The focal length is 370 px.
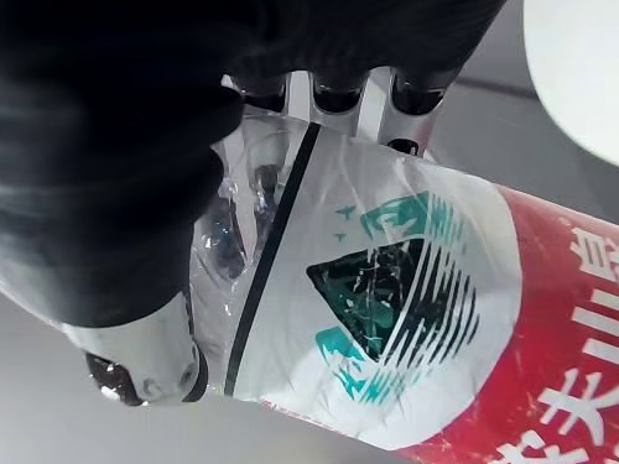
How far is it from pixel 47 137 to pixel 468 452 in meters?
0.104

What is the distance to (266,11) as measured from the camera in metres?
0.056

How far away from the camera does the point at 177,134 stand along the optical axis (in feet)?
0.154

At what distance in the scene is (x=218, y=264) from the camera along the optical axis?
85 millimetres

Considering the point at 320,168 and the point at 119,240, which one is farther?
the point at 320,168

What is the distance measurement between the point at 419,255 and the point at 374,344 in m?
0.023

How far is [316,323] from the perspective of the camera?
86 mm

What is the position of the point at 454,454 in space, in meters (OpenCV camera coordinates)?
(0.035, 0.054, 0.091)

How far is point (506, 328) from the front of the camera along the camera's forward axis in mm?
85

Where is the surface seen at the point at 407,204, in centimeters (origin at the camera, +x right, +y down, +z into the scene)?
(2.3, -0.6, 9.1)

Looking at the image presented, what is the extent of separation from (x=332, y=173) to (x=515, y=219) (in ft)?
0.153

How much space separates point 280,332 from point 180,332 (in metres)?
0.024

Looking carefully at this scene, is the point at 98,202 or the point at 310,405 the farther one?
the point at 310,405

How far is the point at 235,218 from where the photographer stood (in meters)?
0.085

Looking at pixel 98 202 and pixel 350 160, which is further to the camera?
pixel 350 160

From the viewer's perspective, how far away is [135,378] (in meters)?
0.068

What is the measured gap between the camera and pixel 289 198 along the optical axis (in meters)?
0.087

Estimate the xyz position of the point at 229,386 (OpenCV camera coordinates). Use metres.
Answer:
(-0.020, 0.038, 0.090)

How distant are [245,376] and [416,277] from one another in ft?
0.154

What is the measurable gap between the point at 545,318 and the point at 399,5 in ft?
0.231

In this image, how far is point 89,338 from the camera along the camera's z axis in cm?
6.1
